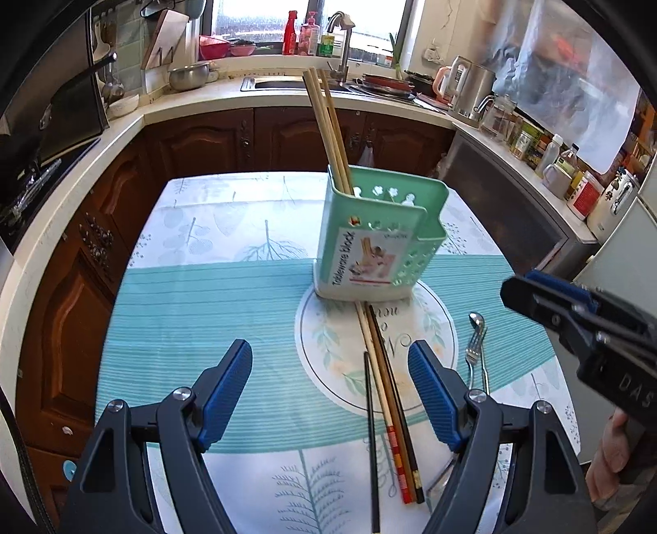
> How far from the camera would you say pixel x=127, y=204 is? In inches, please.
19.5
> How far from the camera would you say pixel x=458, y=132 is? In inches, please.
29.9
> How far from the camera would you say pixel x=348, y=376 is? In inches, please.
9.8
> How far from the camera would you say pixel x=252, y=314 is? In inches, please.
10.9
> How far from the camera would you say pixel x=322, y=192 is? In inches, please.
17.7
